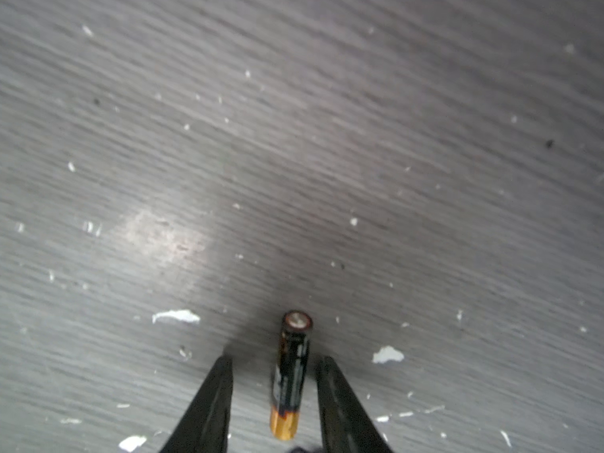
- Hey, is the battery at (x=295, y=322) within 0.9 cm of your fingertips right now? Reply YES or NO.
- NO
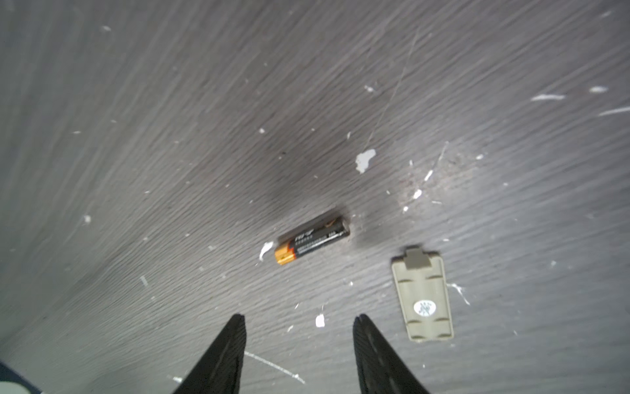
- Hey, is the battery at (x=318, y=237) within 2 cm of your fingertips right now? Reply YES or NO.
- NO
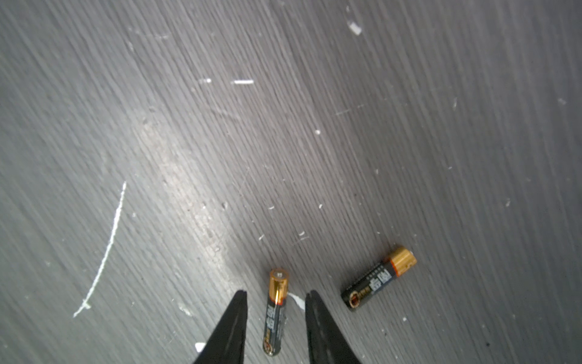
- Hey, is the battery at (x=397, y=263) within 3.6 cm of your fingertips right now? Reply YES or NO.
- NO
